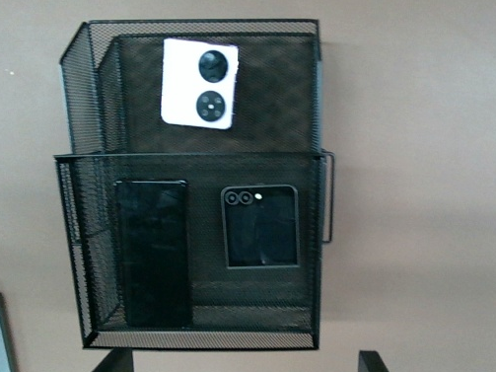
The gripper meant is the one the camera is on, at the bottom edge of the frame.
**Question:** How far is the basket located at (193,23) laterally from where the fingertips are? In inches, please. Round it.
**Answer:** 3 in to the left

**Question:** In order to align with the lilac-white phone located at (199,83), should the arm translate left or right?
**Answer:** left

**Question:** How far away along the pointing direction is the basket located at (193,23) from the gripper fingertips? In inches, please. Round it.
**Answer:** 12 in

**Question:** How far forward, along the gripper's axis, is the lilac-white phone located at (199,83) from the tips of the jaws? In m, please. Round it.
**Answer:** 0.25 m

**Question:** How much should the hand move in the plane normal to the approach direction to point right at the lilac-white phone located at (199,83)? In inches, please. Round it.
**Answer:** 3 in to the left; 7 in up

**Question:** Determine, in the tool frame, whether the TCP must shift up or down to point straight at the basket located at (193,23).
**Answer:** up

